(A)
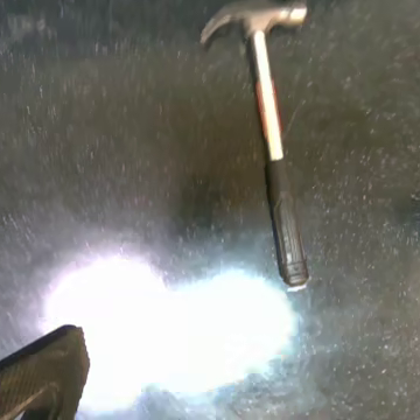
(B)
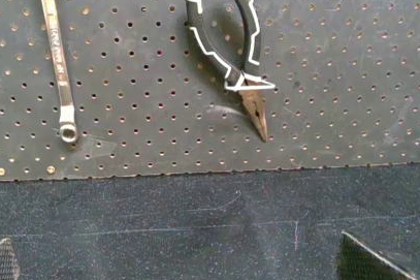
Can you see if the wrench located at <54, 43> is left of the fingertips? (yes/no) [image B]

yes

